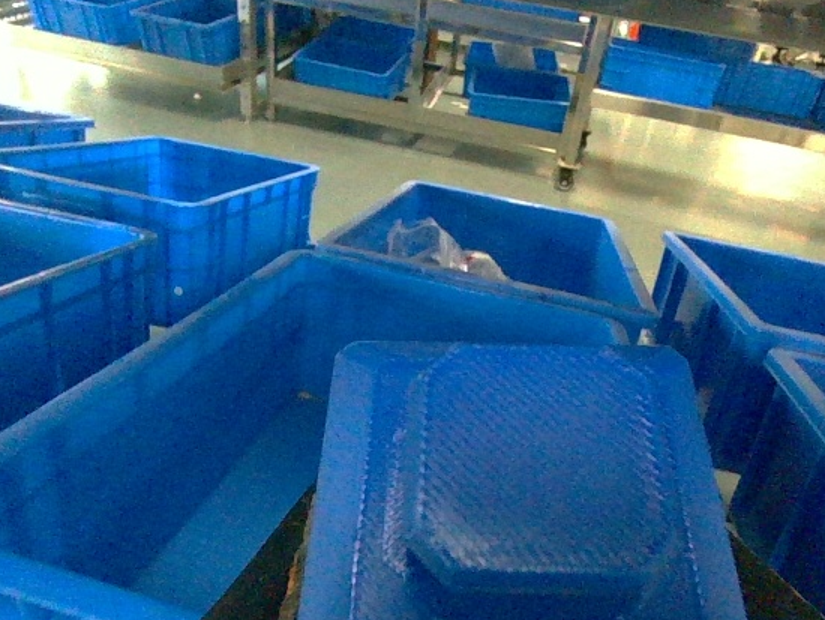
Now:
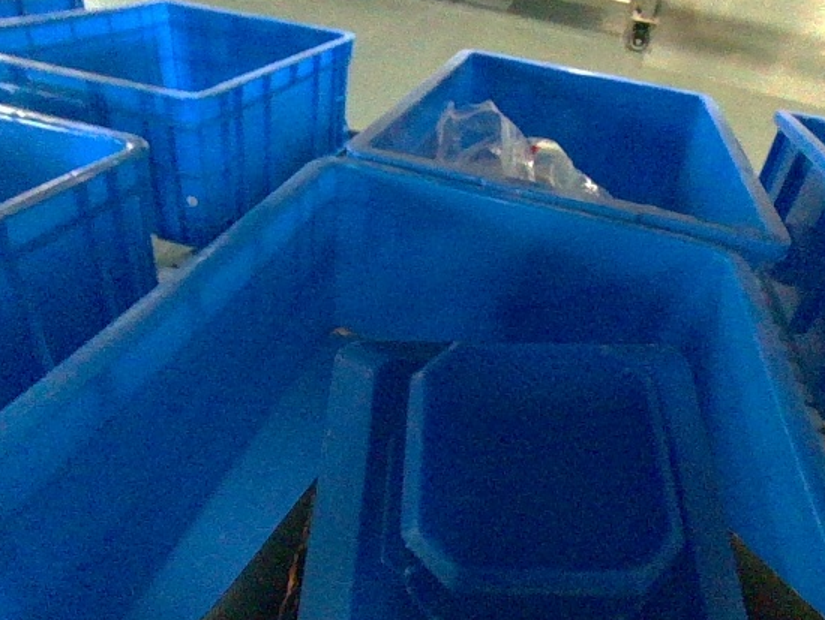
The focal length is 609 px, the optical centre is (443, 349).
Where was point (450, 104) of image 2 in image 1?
[398, 221]
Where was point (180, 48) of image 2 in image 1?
[167, 174]
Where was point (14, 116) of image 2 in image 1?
[47, 213]
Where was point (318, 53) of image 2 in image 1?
[290, 179]
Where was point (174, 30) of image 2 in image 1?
[163, 160]
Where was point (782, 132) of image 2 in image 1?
[667, 248]
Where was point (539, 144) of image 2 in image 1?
[473, 255]
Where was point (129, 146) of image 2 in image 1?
[142, 237]
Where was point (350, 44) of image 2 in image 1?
[315, 174]
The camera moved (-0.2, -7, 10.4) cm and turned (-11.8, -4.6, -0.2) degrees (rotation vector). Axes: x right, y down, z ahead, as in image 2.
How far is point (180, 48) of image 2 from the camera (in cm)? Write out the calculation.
In image 1: (167, 174)
Lens distortion: small
With the camera's turn undone = (167, 174) rotated by (11.8, 4.6, 0.2) degrees = (205, 35)
Disparity in x = 205 - 180 = 25 px
Pixels from centre = 205 - 443 = -238 px
Depth = (focal length * move right - pixels from centre * move ahead) / disparity = (609 * (-0.2) - (-238) * 10.4) / 25 = (-121.8 - (-2475.2)) / 25 = 2353.4 / 25 = 94.1 cm
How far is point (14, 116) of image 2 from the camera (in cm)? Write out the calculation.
In image 1: (47, 213)
Lens distortion: small
With the camera's turn undone = (47, 213) rotated by (11.8, 4.6, 0.2) degrees = (90, 82)
Disparity in x = 90 - 14 = 76 px
Pixels from centre = 90 - 443 = -353 px
Depth = (focal length * move right - pixels from centre * move ahead) / disparity = (609 * (-0.2) - (-353) * 10.4) / 76 = (-121.8 - (-3671.2)) / 76 = 3549.4 / 76 = 46.7 cm
